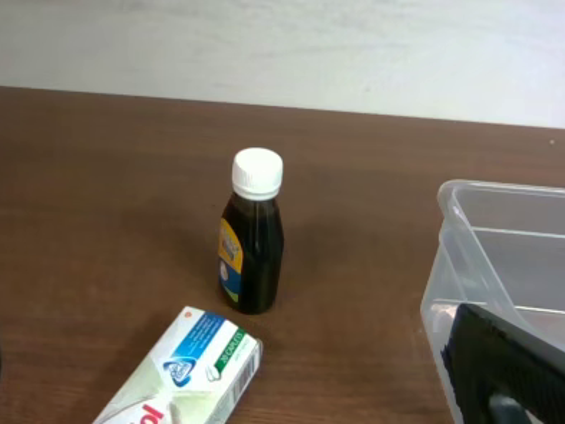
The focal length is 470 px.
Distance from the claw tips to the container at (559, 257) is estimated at 30 centimeters.
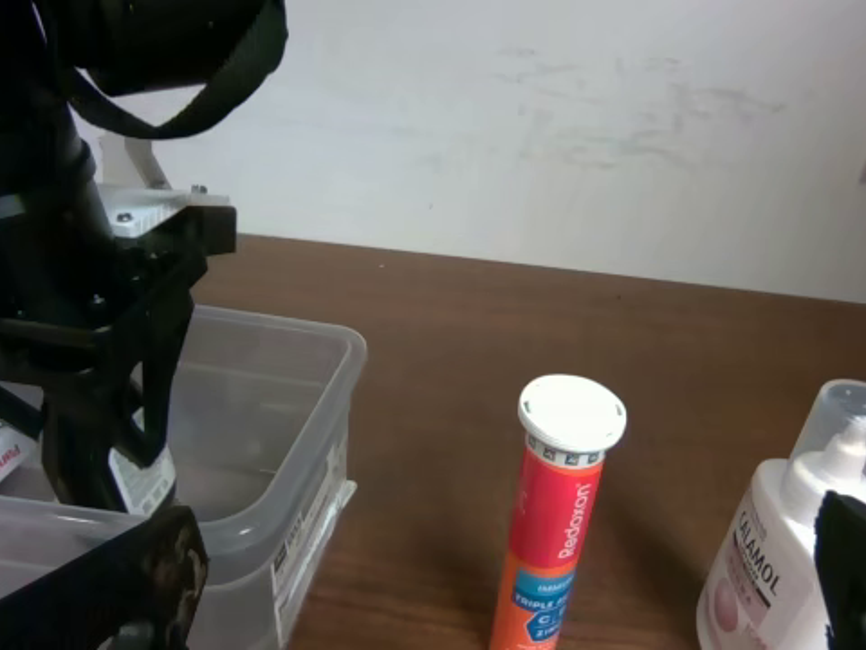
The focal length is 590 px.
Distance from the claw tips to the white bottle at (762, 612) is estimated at 18 centimeters.
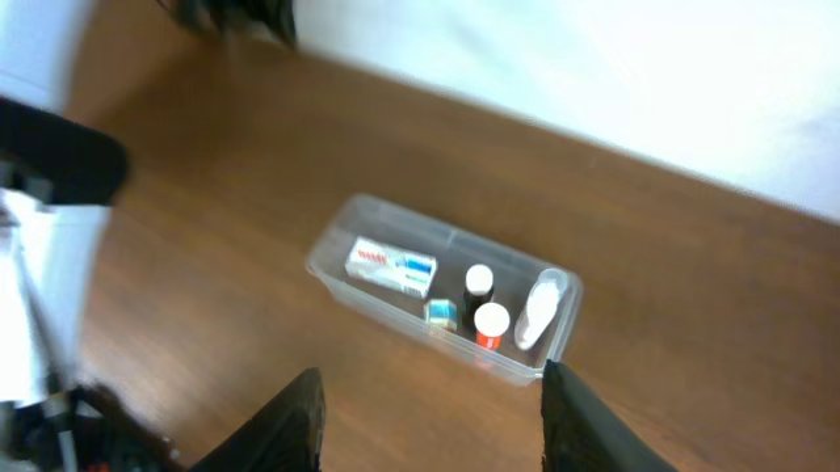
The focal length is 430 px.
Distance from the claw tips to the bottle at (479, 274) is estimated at 40 centimeters.
